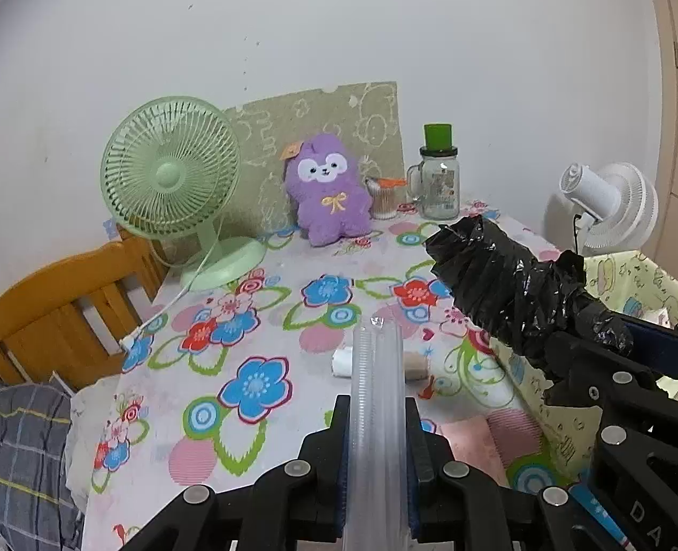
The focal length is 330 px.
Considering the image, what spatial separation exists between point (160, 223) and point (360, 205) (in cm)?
34.5

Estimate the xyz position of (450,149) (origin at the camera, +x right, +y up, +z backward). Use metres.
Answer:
(0.199, 0.240, -0.558)

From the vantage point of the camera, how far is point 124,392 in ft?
1.147

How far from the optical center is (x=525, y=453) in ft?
0.674

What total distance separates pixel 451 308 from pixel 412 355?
0.352 feet

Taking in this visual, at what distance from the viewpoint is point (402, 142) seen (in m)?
0.677

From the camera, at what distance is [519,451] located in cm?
20.9

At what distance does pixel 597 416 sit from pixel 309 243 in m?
0.543

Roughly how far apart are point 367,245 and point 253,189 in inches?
11.16

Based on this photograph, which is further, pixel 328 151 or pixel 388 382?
pixel 328 151

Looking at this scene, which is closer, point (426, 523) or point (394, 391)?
point (426, 523)

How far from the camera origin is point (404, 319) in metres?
0.382

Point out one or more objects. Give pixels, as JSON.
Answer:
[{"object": "checked grey blanket", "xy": [10, 444]}, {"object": "clear plastic sleeve", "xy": [376, 428]}]

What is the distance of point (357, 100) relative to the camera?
0.620 meters

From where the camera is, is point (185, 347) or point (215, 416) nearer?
point (215, 416)

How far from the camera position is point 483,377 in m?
0.285

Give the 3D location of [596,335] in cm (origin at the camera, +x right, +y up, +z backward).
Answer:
(9.8, -2.0, -9.6)

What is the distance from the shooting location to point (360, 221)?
596 mm
